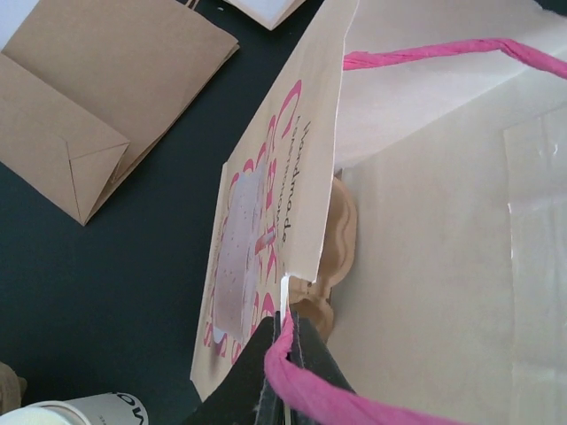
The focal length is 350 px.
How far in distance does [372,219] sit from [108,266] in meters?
0.298

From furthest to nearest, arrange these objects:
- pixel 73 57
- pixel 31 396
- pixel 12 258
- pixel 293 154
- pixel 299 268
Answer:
pixel 73 57 > pixel 12 258 > pixel 31 396 > pixel 293 154 > pixel 299 268

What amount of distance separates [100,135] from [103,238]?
11.9 centimetres

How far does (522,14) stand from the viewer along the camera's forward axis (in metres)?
0.133

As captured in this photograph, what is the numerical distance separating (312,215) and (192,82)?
0.414 metres

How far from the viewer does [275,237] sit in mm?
113

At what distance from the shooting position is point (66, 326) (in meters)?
0.374

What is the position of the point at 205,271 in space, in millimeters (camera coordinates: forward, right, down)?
(384, -88, 62)

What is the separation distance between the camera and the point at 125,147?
394 mm

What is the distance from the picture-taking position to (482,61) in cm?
15.7

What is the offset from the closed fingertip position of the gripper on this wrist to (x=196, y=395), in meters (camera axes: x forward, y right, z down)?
(0.252, -0.090, 0.149)

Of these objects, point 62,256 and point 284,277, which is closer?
point 284,277

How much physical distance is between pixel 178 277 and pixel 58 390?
0.538 ft

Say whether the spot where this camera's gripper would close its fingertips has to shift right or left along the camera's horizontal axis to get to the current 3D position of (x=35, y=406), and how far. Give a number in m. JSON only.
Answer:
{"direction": "left", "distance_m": 0.171}

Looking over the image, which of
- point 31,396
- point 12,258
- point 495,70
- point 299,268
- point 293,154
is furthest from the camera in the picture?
point 12,258

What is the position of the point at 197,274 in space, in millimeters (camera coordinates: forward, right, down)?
(384, -97, 65)

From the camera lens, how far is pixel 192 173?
0.420m

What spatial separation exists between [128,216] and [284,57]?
0.285 m

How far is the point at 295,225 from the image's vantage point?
95 mm

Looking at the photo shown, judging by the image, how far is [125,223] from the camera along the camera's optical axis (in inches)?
15.97

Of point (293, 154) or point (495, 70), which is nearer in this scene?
point (293, 154)

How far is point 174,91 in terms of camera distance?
444 mm

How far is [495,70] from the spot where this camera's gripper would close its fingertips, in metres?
0.151

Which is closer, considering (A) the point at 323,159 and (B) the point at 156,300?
(A) the point at 323,159

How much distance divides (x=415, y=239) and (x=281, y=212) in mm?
146

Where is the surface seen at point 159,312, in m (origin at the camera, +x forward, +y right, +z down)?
(0.374, -0.135, 0.106)

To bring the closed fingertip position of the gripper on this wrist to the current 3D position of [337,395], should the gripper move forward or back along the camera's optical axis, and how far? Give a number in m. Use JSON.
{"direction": "back", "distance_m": 0.040}
